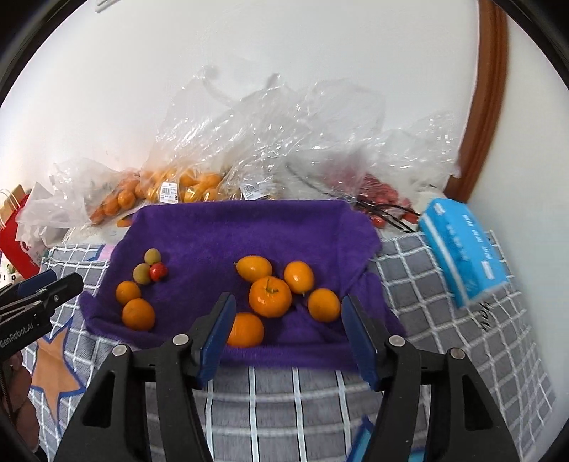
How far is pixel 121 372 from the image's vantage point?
47 millimetres

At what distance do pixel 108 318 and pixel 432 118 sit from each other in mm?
574

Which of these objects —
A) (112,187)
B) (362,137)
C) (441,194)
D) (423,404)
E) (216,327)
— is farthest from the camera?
(441,194)

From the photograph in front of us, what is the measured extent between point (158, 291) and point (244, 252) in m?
0.125

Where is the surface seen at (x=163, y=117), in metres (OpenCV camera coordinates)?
(-0.247, -0.245, 0.329)

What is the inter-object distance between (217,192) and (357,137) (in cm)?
23.3

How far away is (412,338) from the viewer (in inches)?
7.93

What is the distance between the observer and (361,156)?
0.848 feet

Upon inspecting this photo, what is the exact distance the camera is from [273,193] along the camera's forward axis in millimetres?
313

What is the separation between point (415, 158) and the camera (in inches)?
12.94

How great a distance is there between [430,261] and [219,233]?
30.3 cm

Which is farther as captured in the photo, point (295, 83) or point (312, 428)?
point (295, 83)

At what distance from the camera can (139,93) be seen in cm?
27.9

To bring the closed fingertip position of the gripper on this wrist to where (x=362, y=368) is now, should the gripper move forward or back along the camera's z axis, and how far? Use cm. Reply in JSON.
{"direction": "back", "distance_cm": 6.1}

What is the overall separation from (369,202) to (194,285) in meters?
0.282

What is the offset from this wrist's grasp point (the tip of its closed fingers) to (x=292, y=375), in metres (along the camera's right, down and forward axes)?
(0.002, 0.093, 0.055)

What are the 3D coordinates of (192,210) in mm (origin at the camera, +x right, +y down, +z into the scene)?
(-143, -47, 303)

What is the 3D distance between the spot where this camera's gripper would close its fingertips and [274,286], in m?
0.081

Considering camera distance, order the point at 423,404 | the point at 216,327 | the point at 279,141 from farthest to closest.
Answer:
the point at 279,141
the point at 423,404
the point at 216,327

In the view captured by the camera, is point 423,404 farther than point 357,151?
No

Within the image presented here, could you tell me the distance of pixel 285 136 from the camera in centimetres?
27.4

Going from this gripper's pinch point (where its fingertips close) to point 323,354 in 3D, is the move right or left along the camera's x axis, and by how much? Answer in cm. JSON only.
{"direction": "right", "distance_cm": 2.9}

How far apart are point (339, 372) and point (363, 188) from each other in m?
0.276

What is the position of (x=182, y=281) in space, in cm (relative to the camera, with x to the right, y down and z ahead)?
(-13.2, 4.9, 24.9)

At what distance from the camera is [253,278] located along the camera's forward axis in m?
0.237

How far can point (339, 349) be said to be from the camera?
170 millimetres

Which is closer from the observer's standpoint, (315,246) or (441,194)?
(315,246)
